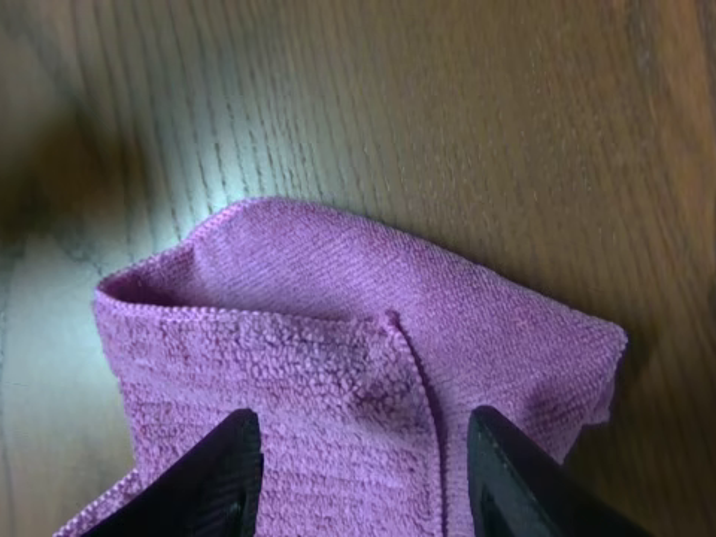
* **point <539, 139> depth estimate (inches):** 5.9
* **point <539, 139> / point <249, 194> distance (inches):** 3.8
* **sensor-to-point <497, 427> distance (inches):** 3.2
* **point <528, 117> distance from viewpoint (inches):** 5.9
* **point <249, 194> distance from lens (inches):** 6.6
* **point <291, 308> camera range (inches):** 6.2
* **Euclidean distance point <184, 124> to point <497, 427> (inches):** 5.7
* **point <184, 124> camera depth (inches):** 6.7
